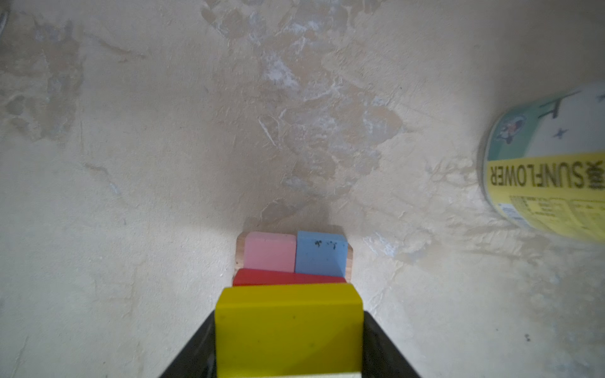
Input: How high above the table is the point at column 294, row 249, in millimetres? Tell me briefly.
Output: Its height is 29 millimeters.
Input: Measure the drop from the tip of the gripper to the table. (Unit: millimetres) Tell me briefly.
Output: The tips are 56 millimeters up.
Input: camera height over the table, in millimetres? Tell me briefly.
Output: It's 149 millimeters up.
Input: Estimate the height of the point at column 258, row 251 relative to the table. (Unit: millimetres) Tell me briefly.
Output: It's 30 millimeters up.
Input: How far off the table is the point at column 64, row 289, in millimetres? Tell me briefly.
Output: Its height is 0 millimeters.
